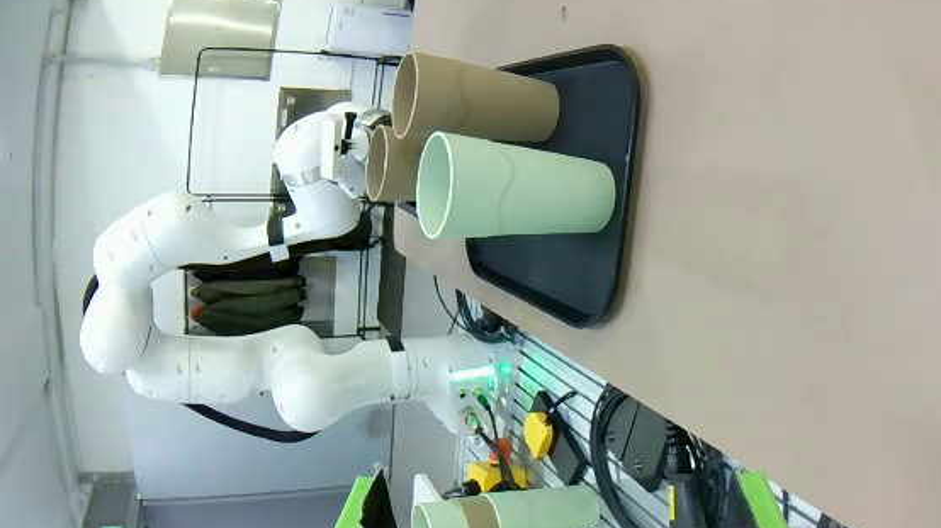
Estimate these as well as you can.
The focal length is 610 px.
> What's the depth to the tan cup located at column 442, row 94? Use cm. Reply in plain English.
Estimated at 54.2cm.
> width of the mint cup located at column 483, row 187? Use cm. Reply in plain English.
7.1cm, roughly.
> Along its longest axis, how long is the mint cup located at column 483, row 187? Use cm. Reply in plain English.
I'd put the mint cup located at column 483, row 187 at 17.3cm.
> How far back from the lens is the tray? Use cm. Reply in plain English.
Around 61.1cm.
